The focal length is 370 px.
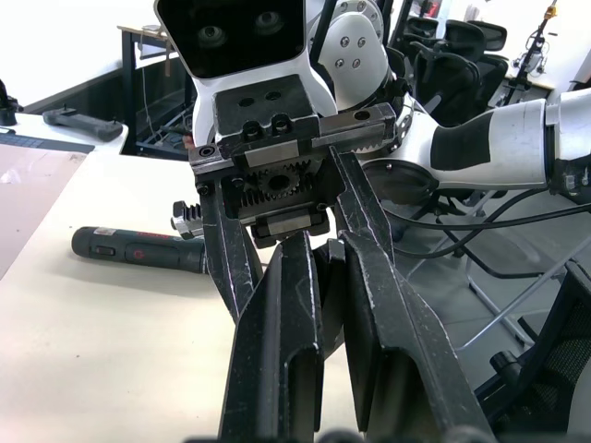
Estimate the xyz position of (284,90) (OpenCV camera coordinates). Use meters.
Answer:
(-0.004, -0.049, 0.139)

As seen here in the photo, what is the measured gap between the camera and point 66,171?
1.846 ft

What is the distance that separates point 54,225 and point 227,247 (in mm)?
432

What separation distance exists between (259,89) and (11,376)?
0.30 metres

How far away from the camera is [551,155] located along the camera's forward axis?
0.845ft

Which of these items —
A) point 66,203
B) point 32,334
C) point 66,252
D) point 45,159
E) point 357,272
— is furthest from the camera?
point 45,159

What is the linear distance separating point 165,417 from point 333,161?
248 millimetres

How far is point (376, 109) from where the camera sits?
0.13m

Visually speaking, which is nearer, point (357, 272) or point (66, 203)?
point (357, 272)

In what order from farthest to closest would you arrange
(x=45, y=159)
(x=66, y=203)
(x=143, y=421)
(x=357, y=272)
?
(x=45, y=159)
(x=66, y=203)
(x=143, y=421)
(x=357, y=272)

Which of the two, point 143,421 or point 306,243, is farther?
point 143,421

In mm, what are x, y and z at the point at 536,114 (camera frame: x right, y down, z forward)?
(178, -77, 262)

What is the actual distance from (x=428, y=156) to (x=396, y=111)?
56 millimetres

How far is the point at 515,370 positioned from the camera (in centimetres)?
63.4

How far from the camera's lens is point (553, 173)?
25.9 centimetres

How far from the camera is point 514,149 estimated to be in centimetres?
27.0

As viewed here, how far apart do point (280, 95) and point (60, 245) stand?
1.279 ft

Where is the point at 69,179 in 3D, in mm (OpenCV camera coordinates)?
(-344, -61, 545)

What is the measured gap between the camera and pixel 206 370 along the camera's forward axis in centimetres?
31.0

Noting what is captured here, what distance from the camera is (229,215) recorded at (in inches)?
4.90

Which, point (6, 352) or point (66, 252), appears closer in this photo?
point (6, 352)

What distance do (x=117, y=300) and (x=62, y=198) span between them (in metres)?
0.23

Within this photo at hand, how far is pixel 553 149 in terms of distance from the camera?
0.26 m
